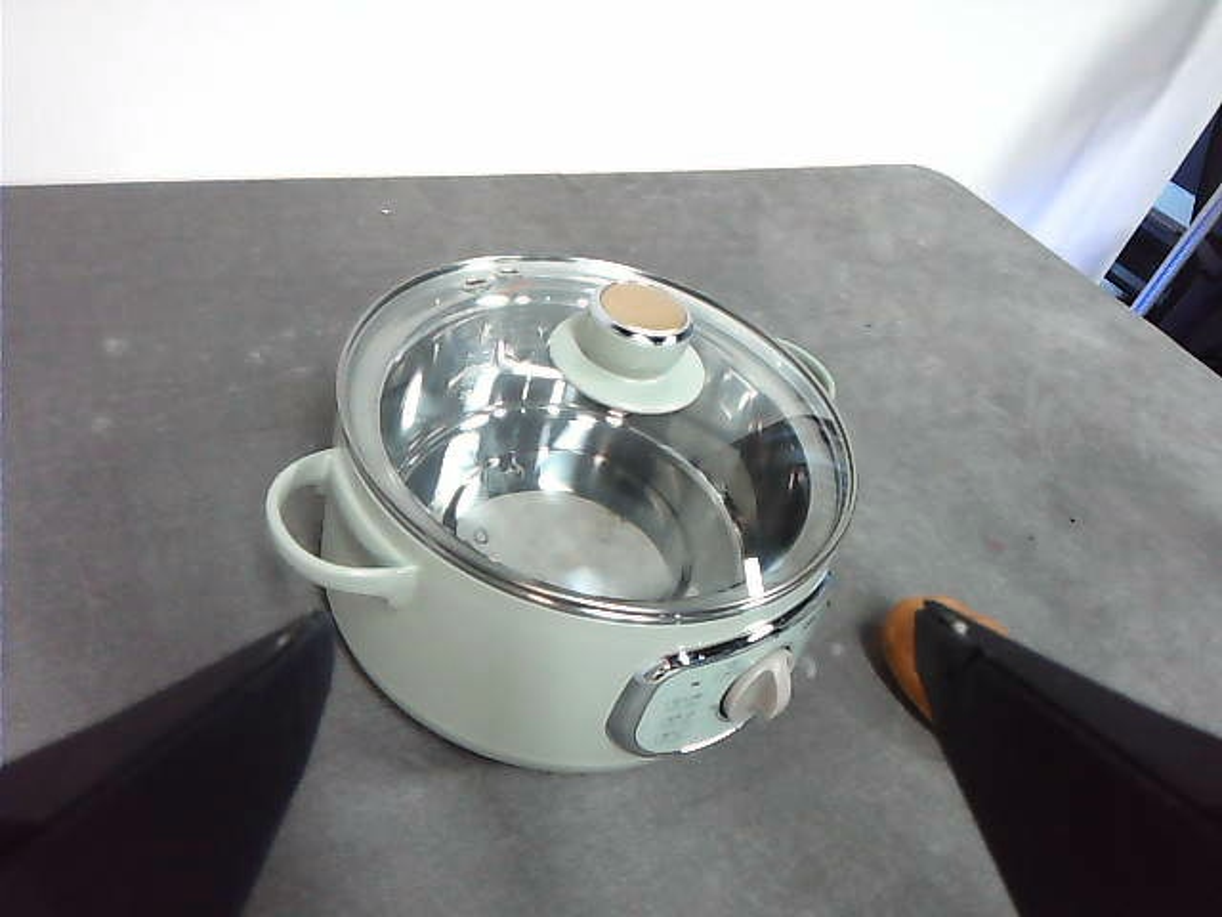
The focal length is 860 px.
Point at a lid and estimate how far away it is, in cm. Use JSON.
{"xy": [592, 438], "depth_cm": 50.7}
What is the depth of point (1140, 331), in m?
0.91
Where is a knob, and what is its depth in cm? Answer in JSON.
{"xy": [760, 692], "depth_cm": 36.7}
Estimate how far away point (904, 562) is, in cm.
57.6
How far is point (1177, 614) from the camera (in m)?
0.60
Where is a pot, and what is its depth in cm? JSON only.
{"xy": [587, 482], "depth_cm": 52.1}
